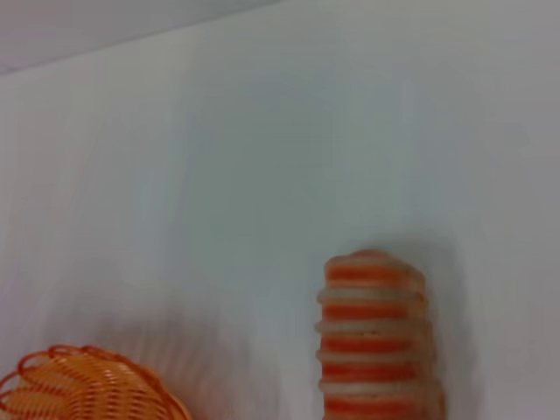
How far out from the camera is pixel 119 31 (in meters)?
0.44

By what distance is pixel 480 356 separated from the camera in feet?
0.92

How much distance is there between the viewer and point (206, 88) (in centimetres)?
41.5

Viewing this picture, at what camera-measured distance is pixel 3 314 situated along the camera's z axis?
470 mm

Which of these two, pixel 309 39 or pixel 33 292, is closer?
pixel 309 39

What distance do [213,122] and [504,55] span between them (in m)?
0.21

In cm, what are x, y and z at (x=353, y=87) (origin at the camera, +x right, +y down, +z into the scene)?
(4.4, -8.2, 35.2)

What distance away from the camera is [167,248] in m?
0.40

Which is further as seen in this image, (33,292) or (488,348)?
(33,292)

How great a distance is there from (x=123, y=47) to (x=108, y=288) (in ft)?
0.69

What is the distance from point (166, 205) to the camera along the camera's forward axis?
16.11 inches

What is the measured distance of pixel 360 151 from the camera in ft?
1.11

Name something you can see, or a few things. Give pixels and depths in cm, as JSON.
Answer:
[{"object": "basket", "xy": [83, 387], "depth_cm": 37.1}, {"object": "long bread", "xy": [374, 343], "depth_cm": 26.2}]

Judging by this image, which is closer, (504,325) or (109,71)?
(504,325)

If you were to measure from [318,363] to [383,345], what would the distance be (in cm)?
7.5

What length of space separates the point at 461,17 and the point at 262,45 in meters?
0.14

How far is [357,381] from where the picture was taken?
257mm

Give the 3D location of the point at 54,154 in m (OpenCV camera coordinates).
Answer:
(-0.209, -0.051, 0.483)
